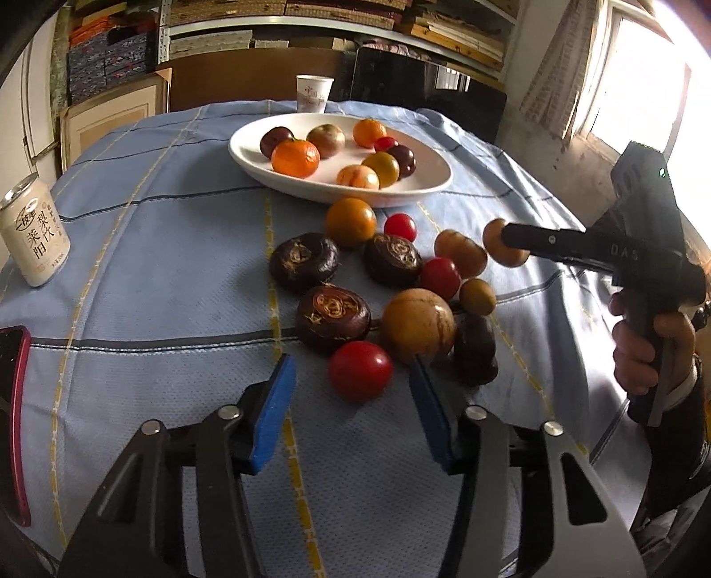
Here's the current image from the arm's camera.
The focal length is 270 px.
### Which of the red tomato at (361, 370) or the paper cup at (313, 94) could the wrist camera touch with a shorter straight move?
the red tomato

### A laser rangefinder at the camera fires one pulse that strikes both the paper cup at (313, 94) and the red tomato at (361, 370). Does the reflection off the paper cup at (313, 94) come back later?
yes

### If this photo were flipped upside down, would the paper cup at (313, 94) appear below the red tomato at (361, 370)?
yes

